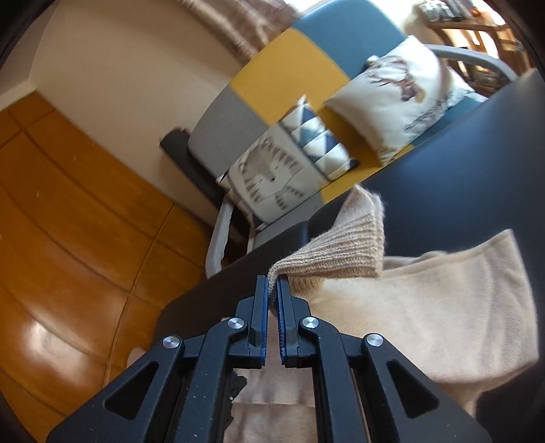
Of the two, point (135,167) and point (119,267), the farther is point (135,167).
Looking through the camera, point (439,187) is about 215 millimeters away.
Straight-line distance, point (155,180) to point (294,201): 1045 millimeters.
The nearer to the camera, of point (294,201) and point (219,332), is point (219,332).
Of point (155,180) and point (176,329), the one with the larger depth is point (155,180).
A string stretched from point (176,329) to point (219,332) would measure 678 millimeters.
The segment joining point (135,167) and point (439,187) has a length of 1574 millimeters.
